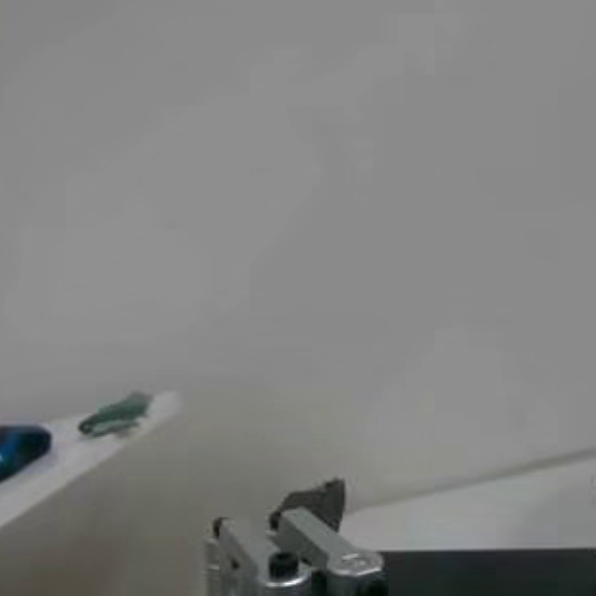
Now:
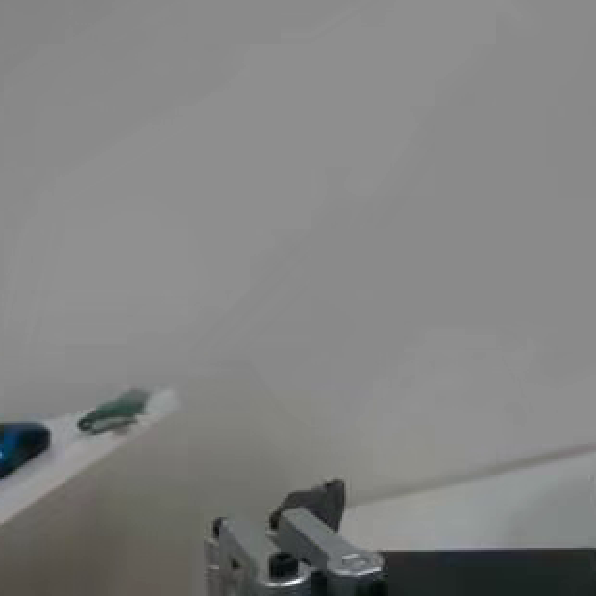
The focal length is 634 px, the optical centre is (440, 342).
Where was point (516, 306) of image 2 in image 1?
[520, 308]
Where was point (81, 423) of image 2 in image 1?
[82, 426]
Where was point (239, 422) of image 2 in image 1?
[241, 424]
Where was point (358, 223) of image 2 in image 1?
[361, 224]
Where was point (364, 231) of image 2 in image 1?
[367, 232]
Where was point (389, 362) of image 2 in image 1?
[392, 364]
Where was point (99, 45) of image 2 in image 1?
[101, 45]
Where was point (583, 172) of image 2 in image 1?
[588, 172]
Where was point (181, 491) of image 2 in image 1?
[183, 494]
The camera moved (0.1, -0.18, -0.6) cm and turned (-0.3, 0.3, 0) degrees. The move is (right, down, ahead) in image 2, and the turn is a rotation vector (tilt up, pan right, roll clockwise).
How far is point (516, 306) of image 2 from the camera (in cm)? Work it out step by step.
In image 1: (520, 308)
Lens distortion: small
Corrected for the turn = (520, 308) rotated by (0.3, -0.3, 0) degrees = (517, 305)
Disparity in x = 517 - 516 = 1 px, too small to triangulate
Depth ~ 69.4 cm
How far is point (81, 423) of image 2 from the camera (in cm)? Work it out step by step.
In image 1: (82, 426)
Lens distortion: small
Corrected for the turn = (82, 426) rotated by (0.3, -0.3, 0) degrees = (78, 423)
Disparity in x = 78 - 81 = -3 px, too small to triangulate
Depth ~ 56.0 cm
